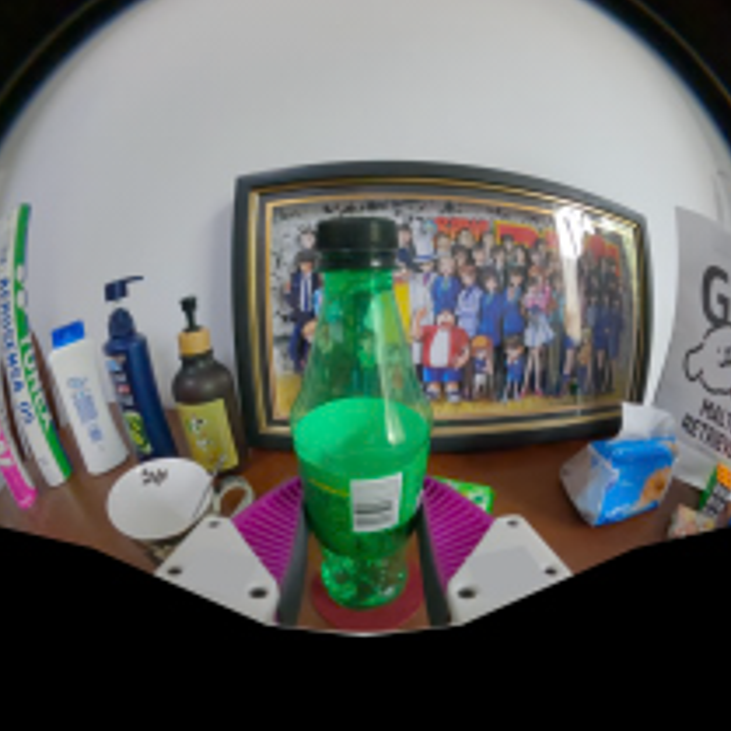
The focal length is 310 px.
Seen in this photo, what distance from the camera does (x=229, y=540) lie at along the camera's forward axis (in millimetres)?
86

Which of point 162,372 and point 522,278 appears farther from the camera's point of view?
point 162,372

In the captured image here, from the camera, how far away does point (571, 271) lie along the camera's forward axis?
32.7 cm

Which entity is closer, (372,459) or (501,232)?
(372,459)

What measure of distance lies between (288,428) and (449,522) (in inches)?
11.77

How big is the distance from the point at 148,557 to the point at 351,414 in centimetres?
28.4

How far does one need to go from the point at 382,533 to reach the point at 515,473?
27.7 cm

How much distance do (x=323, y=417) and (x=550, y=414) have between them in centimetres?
37.9

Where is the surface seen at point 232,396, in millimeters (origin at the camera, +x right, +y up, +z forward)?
(-146, -35, 315)

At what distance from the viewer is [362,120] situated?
1.072 ft

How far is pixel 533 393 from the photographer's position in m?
0.36

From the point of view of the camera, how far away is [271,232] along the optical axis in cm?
33.5

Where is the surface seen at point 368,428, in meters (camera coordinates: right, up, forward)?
(0.001, -0.020, 0.095)

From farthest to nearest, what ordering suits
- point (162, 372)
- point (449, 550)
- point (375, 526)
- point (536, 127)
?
point (162, 372), point (536, 127), point (375, 526), point (449, 550)

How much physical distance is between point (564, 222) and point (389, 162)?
0.805 ft

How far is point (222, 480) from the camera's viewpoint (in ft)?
1.04

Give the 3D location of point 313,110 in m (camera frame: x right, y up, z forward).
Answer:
(-0.076, 0.370, 0.320)

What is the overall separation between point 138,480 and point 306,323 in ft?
0.83

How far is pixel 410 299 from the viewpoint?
0.34m

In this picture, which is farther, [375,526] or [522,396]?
[522,396]

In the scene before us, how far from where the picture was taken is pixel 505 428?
1.167 ft

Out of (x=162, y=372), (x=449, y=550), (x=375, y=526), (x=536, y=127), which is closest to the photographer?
(x=449, y=550)

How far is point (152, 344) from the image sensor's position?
0.44 metres
